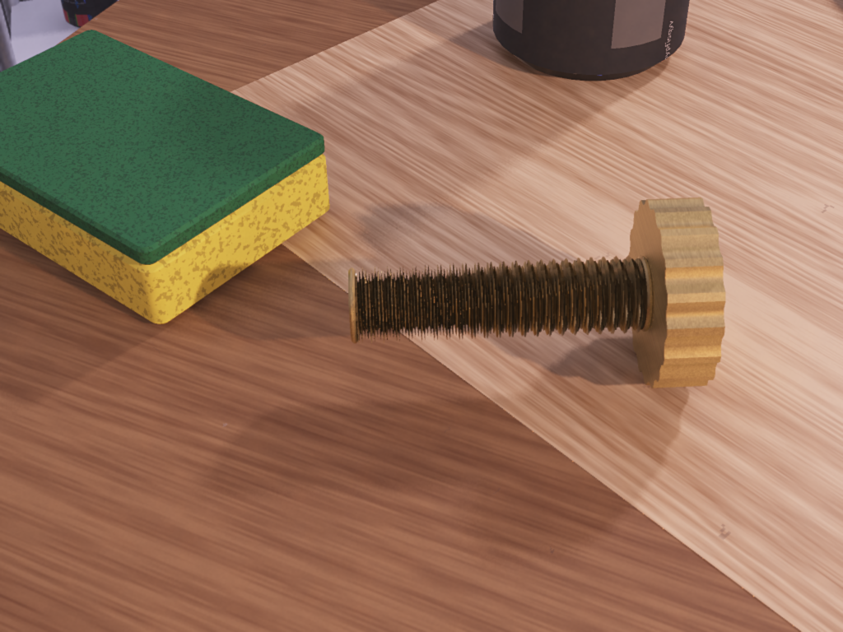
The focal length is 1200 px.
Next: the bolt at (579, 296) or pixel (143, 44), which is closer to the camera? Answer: The bolt at (579, 296).
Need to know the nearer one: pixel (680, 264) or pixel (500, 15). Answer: Pixel (680, 264).
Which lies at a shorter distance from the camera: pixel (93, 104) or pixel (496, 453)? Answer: Pixel (496, 453).
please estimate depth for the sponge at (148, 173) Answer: 34.1 cm.
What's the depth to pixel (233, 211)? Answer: 33.5 cm.
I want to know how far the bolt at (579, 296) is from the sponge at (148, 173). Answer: 13.0 cm.
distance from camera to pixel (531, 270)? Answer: 29.7 cm.
